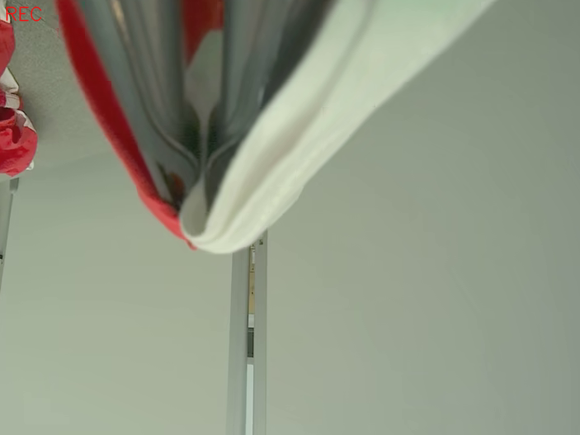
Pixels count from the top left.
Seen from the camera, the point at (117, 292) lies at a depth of 1.008 metres.
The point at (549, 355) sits 0.630 metres from the camera.
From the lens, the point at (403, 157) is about 0.789 metres away.
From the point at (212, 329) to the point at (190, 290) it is 0.111 metres.
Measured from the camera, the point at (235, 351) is 0.839 metres away.
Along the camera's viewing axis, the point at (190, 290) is 0.915 metres out.
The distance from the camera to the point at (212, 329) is 0.868 metres.
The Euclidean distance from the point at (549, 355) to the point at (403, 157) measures 0.386 metres.
